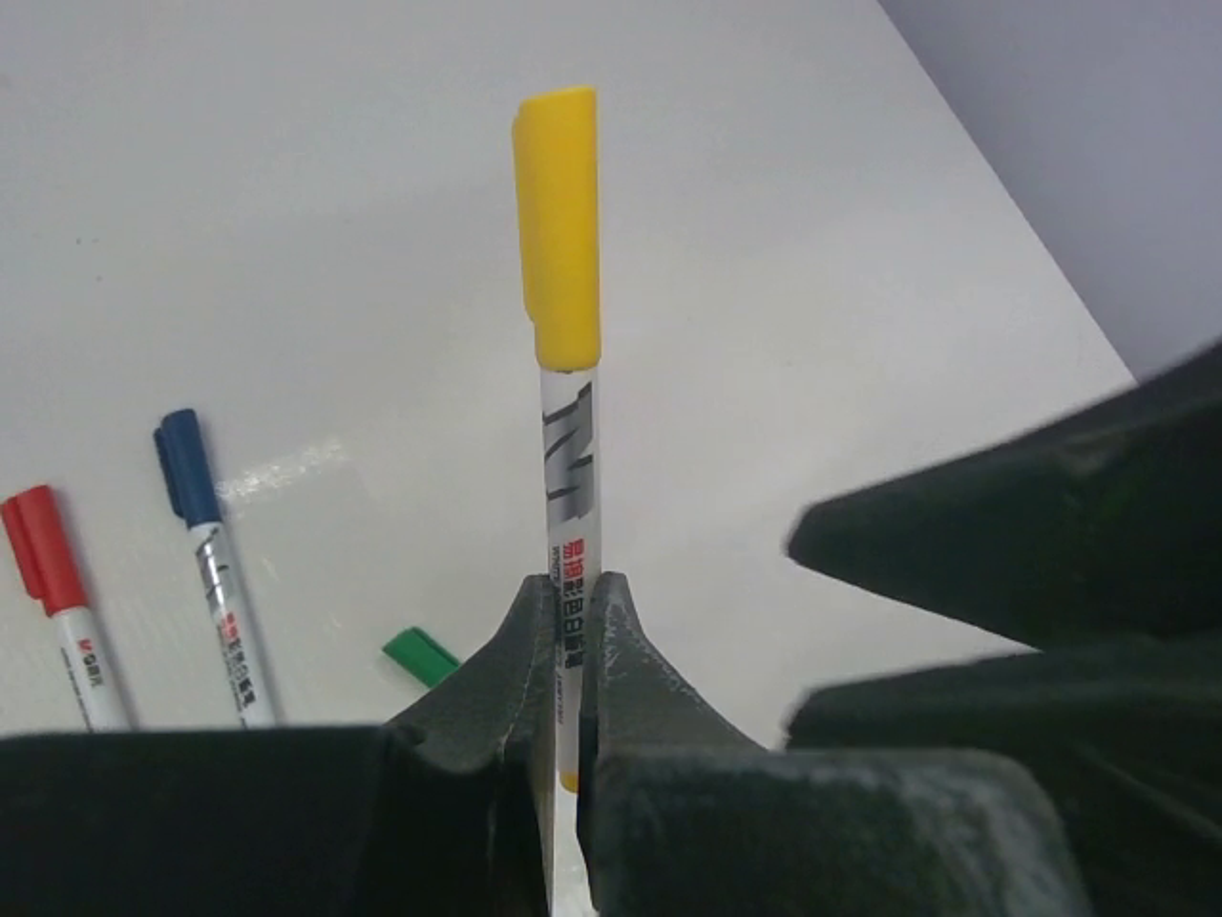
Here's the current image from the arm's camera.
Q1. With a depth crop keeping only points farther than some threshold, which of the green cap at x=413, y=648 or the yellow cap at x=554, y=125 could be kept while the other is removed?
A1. The green cap.

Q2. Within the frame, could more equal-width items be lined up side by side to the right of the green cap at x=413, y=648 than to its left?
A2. Yes.

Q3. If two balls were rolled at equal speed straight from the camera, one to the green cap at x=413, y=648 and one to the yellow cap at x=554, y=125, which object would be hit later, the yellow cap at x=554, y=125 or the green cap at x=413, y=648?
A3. The green cap.

